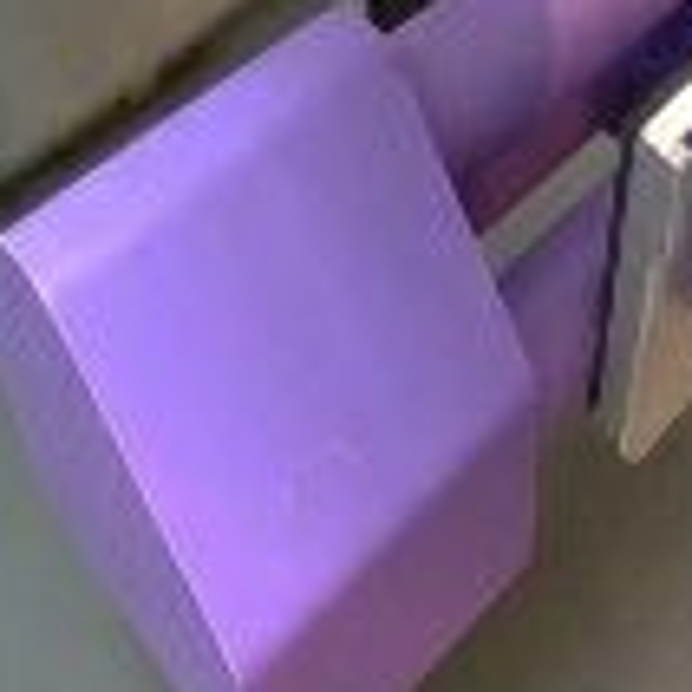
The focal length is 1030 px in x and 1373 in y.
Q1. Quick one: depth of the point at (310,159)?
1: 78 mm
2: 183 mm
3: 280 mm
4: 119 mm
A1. 4

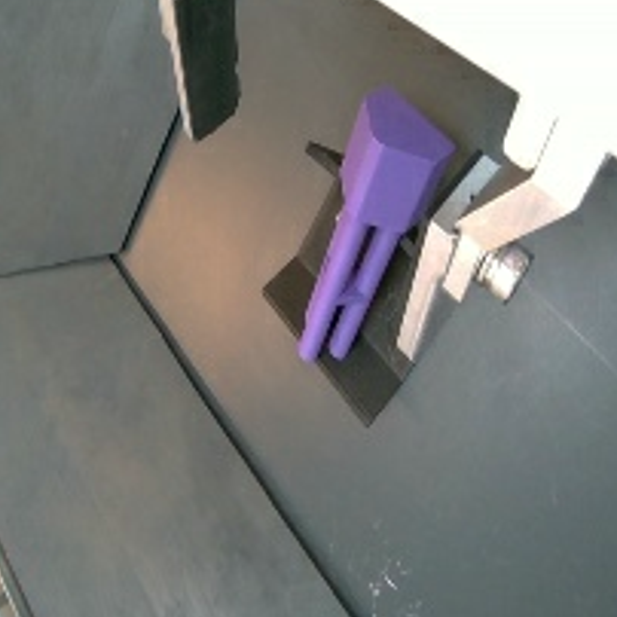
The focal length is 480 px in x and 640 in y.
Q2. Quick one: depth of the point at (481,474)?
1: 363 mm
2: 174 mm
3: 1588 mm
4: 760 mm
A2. 1

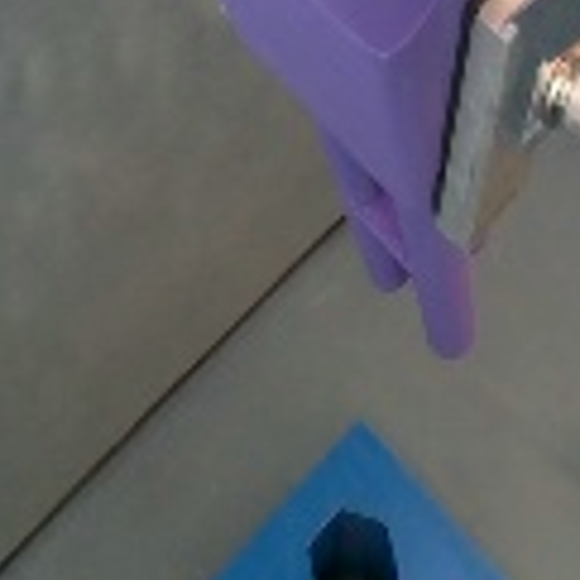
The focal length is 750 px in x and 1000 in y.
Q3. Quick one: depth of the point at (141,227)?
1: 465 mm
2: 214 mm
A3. 1

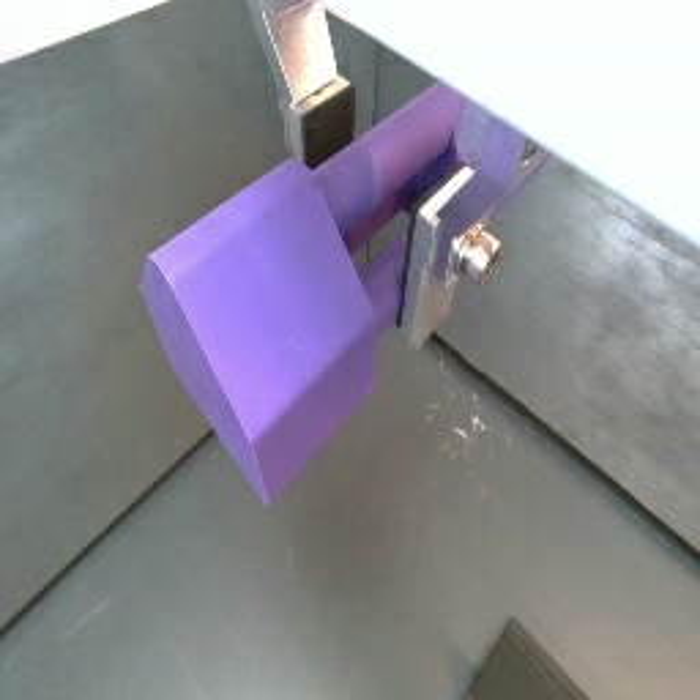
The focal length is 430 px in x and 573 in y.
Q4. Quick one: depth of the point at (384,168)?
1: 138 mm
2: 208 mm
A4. 1

